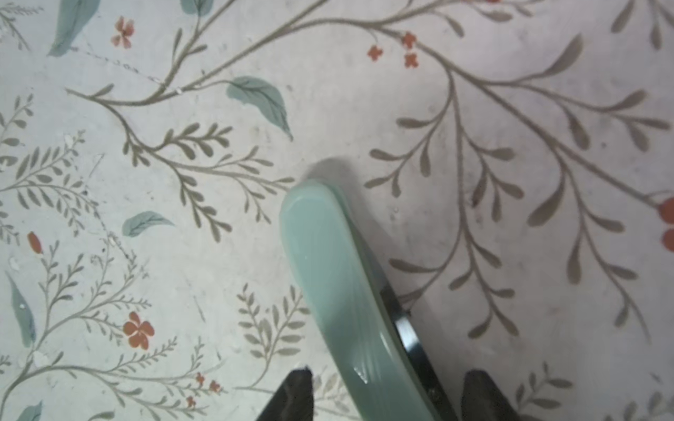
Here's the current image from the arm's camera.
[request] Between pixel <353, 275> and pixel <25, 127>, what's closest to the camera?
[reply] pixel <353, 275>
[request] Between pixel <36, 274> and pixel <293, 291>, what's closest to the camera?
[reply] pixel <293, 291>
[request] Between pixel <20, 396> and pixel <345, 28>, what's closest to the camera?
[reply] pixel <345, 28>
